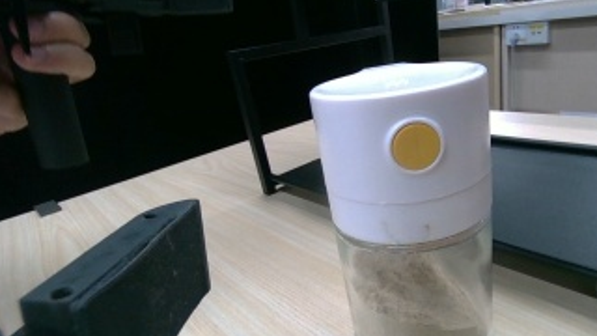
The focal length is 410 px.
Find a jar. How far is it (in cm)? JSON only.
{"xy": [413, 241], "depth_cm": 13.7}
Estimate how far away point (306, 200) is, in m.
0.402
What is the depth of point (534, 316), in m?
0.213
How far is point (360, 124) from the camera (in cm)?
12.5
